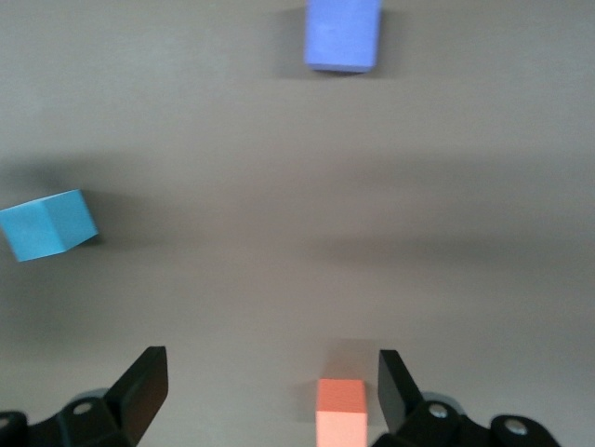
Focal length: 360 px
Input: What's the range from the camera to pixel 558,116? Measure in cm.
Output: approx. 36.7 cm
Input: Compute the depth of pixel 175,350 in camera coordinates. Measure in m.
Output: approx. 0.497 m
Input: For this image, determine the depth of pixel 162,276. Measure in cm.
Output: approx. 46.1 cm
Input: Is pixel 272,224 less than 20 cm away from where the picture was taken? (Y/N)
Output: N
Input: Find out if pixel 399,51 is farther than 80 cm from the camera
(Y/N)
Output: N
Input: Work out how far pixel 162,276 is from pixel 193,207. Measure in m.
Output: approx. 0.106 m
